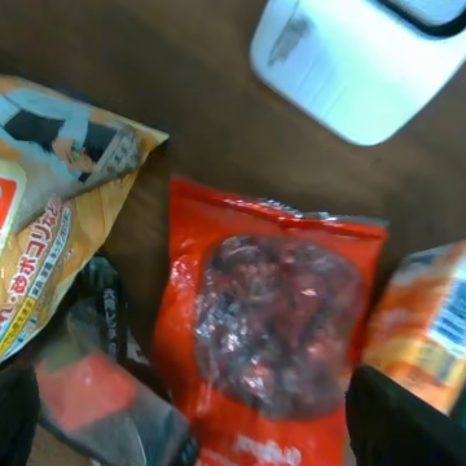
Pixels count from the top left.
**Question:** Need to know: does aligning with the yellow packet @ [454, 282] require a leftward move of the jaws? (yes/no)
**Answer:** no

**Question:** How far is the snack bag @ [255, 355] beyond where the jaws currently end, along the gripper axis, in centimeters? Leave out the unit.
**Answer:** 6.8

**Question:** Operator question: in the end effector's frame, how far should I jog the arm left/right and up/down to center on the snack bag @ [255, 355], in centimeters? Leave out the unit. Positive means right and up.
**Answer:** (2.7, -5.0)

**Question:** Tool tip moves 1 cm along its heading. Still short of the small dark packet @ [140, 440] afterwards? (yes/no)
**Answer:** yes

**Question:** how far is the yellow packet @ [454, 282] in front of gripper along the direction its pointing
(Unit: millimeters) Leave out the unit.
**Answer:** 77

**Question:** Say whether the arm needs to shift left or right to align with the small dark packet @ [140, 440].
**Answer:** left

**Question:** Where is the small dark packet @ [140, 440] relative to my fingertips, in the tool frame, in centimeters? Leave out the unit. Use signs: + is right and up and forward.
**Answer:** (-1.8, -5.9, 3.3)

